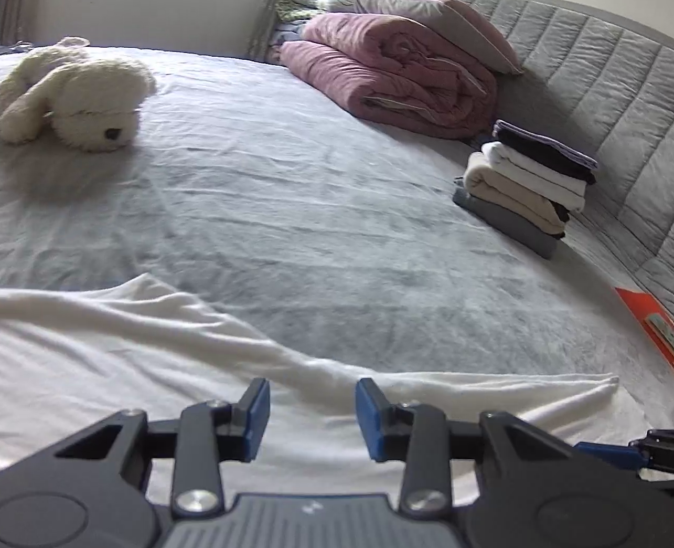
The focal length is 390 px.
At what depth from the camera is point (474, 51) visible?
3.222ft

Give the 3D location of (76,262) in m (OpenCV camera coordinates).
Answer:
(-0.186, -0.010, 0.237)

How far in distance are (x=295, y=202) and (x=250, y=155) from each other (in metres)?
0.130

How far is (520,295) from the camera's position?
436 mm

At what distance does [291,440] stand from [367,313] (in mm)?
139

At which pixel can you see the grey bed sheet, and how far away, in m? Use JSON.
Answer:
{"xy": [264, 198], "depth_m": 0.416}

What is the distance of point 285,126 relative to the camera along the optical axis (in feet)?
2.181

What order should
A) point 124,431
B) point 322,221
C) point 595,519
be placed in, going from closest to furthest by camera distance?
point 595,519
point 124,431
point 322,221

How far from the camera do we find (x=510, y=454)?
0.071m

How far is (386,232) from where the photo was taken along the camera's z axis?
1.457 ft

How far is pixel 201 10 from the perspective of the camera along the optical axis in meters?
1.906

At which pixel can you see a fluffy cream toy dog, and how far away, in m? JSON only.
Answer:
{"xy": [70, 95], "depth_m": 0.341}

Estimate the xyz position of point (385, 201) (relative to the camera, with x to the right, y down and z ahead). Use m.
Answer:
(0.065, -0.096, 0.513)

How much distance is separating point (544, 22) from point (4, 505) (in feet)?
5.016

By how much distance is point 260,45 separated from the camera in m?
2.022

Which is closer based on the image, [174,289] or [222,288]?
[174,289]

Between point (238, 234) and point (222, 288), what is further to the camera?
point (238, 234)

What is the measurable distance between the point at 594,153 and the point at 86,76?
109.0 cm

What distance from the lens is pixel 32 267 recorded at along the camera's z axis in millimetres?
215
